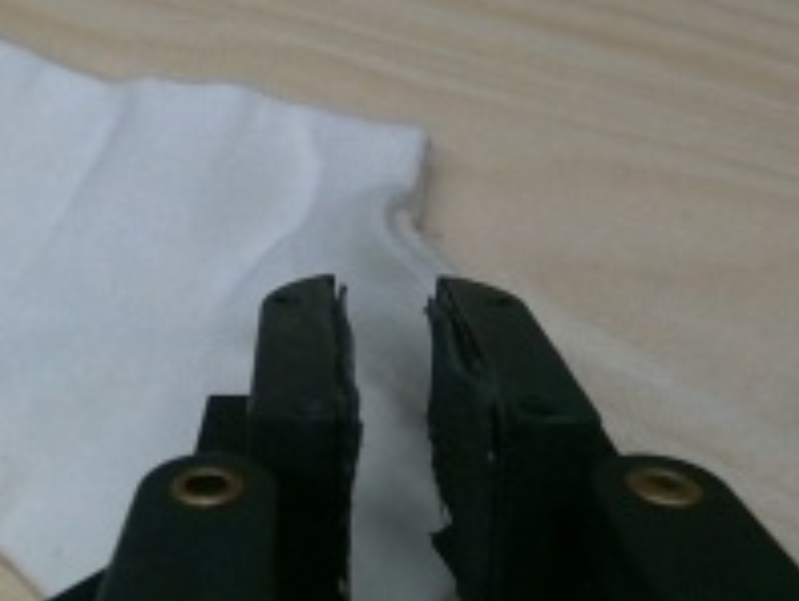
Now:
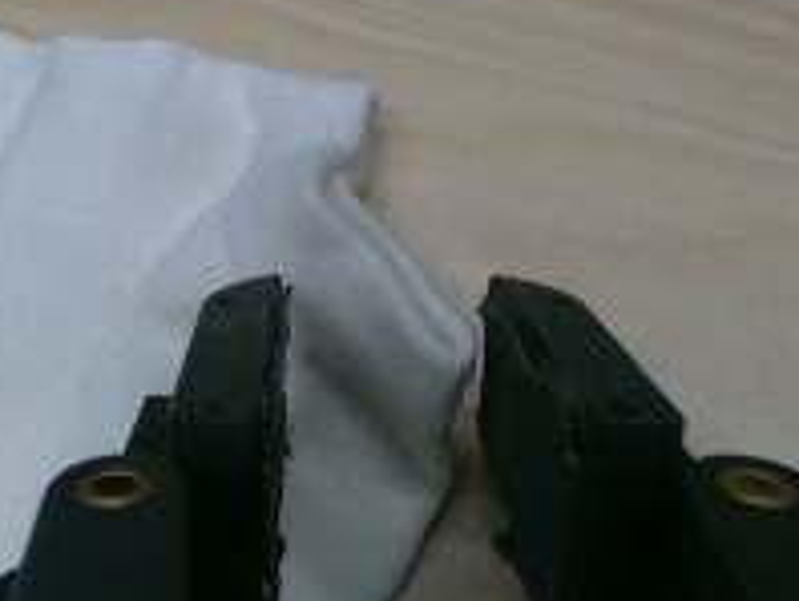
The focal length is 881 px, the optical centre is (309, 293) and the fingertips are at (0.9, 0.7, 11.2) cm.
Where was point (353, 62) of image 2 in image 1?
[407, 106]
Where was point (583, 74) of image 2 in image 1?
[619, 117]
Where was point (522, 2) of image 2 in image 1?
[561, 49]
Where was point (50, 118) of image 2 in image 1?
[130, 156]
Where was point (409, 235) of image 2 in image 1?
[463, 265]
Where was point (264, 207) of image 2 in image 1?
[332, 240]
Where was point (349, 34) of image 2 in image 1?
[402, 79]
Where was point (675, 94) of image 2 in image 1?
[705, 136]
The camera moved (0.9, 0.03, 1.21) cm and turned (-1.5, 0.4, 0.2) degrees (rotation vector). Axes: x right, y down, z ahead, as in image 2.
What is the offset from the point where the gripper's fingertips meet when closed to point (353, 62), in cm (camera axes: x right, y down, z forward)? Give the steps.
In image 1: (407, 106)
Lens distortion: small
Corrected for the turn = (407, 106) rotated by (1.5, -0.4, -0.2) degrees = (401, 82)
Disparity in x = 401 − 353 = 48 px
Pixels from centre = 401 − 309 = 92 px
Depth = (focal length × move right − pixels from centre × move ahead) ÷ disparity = (881 × 0.9 − 92 × 1.21) ÷ 48 = (792.9 − 111.32) ÷ 48 = 681.58 ÷ 48 = 14.2 cm
Right of the camera = (x − centre x) × depth ÷ focal length = (353 − 309) × 14.2 ÷ 881 = 0.7 cm
Down from the camera = (y − centre y) × depth ÷ focal length = (62 − 293) × 14.2 ÷ 881 = -3.7 cm
Offset = (right, down, depth) − fingertips = (0.7, -3.7, 14.2) − (0.9, 0.7, 11.2) = (-0.2, -4.4, 3.0) cm
Would the fingertips close on that exact spot? no
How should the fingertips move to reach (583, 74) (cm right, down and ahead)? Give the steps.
In image 1: (619, 117)
Lens distortion: small
Corrected for the turn = (619, 117) rotated by (1.5, -0.4, -0.2) degrees = (613, 92)
Disparity in x = 613 − 583 = 30 px
Pixels from centre = 613 − 309 = 304 px
Depth = (focal length × move right − pixels from centre × move ahead) ÷ disparity = (881 × 0.9 − 304 × 1.21) ÷ 30 = (792.9 − 367.84) ÷ 30 = 425.06 ÷ 30 = 14.2 cm
Right of the camera = (x − centre x) × depth ÷ focal length = (583 − 309) × 14.2 ÷ 881 = 4.4 cm
Down from the camera = (y − centre y) × depth ÷ focal length = (74 − 293) × 14.2 ÷ 881 = -3.5 cm
Offset = (right, down, depth) − fingertips = (4.4, -3.5, 14.2) − (0.9, 0.7, 11.2) = (3.5, -4.2, 3.0) cm
Would the fingertips close on that exact spot? no
